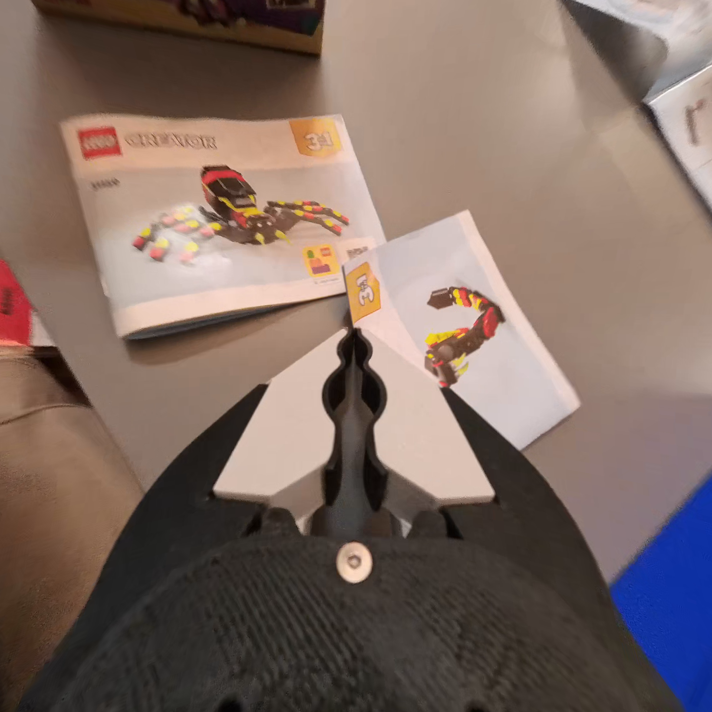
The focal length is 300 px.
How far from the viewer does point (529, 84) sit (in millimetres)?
217

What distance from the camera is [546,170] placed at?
0.21 m

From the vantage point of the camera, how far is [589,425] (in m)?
0.18

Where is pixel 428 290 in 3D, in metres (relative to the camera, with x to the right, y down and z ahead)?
(0.040, -0.037, 0.166)

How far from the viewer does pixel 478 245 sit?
0.593ft

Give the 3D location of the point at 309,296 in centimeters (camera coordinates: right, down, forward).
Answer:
(-2.4, -3.0, 15.4)

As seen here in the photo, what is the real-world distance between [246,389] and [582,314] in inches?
8.32

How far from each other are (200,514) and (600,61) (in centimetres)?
39.6

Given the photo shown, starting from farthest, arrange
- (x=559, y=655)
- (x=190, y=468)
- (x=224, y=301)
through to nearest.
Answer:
1. (x=224, y=301)
2. (x=190, y=468)
3. (x=559, y=655)

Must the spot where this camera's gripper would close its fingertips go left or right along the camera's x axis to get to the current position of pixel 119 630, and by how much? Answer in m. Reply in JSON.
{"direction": "left", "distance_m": 0.034}

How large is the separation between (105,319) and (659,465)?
1.055 feet

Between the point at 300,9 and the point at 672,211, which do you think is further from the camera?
the point at 672,211

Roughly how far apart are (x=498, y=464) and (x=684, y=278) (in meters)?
0.28

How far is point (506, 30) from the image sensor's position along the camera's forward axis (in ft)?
0.72

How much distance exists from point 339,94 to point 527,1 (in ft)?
0.63

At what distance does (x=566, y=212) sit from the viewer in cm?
20.6

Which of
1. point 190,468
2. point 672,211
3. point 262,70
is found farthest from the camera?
point 672,211

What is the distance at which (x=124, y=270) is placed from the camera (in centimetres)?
13.0

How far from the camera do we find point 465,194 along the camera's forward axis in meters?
0.19

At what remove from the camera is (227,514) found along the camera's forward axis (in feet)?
0.20

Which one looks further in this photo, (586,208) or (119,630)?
(586,208)

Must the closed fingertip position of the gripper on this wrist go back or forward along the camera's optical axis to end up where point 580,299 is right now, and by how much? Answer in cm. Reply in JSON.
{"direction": "forward", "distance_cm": 4.5}

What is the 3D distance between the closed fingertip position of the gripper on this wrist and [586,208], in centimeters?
19.5

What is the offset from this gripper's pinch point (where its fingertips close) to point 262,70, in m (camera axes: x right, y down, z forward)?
(-0.053, -0.147, 0.016)

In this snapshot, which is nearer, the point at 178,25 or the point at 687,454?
the point at 178,25

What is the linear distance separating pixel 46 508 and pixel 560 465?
9.91 inches

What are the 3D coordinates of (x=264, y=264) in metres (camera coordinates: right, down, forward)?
(-0.046, -0.046, 0.151)
